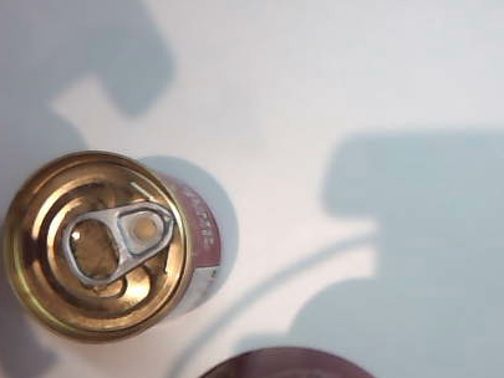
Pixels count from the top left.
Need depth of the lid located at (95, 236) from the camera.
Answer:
16.3 centimetres.
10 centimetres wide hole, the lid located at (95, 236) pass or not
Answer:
Yes.
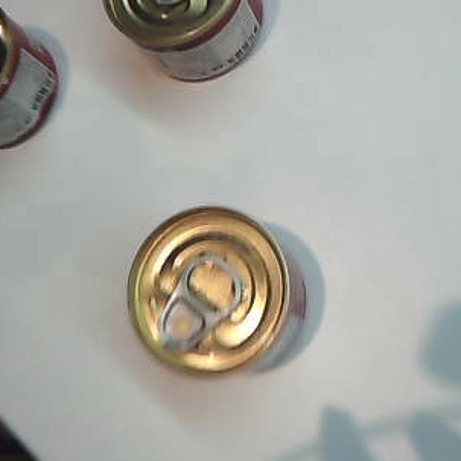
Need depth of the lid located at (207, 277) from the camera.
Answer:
22.7 centimetres.
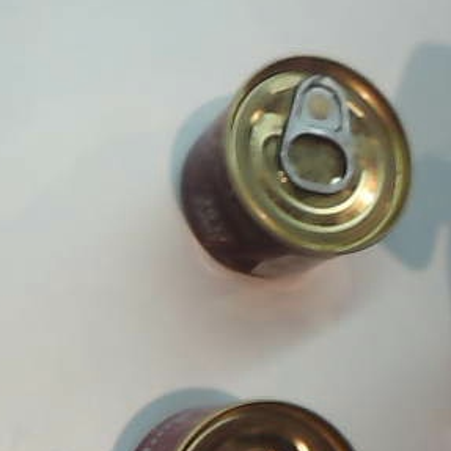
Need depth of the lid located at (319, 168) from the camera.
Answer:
18.7 centimetres.
